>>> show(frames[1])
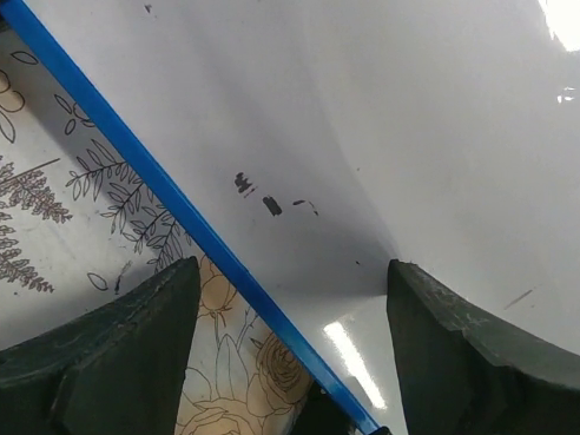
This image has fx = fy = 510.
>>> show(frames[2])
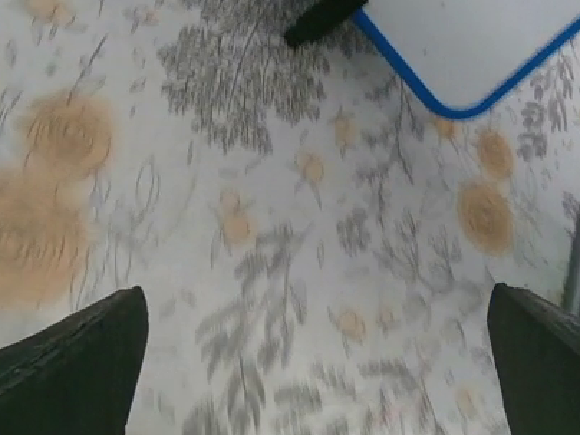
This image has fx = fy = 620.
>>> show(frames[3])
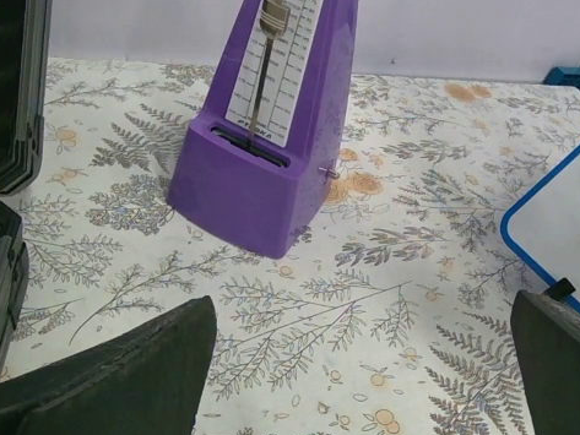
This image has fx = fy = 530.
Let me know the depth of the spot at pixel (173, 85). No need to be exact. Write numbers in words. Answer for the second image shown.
Ten inches
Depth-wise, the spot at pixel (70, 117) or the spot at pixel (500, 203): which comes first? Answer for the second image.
The spot at pixel (70, 117)
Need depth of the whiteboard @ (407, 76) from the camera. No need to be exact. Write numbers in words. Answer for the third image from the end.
Six inches
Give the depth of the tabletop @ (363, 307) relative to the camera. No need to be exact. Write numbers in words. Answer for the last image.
Fourteen inches
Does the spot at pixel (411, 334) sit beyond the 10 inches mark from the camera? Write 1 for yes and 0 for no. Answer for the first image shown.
0
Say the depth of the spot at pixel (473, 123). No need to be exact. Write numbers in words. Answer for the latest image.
Twenty-three inches
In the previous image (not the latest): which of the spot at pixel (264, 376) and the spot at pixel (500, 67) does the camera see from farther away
The spot at pixel (500, 67)
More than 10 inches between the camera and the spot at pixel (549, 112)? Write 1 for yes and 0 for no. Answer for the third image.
1
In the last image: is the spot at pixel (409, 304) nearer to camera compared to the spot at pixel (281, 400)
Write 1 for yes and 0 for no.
0
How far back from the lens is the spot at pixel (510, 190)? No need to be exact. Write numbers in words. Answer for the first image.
Six inches
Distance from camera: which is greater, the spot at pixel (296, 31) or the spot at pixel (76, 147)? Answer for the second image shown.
The spot at pixel (296, 31)
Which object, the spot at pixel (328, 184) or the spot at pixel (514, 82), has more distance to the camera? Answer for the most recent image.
The spot at pixel (514, 82)
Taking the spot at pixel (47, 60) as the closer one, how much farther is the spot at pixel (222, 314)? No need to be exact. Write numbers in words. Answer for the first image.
Two inches
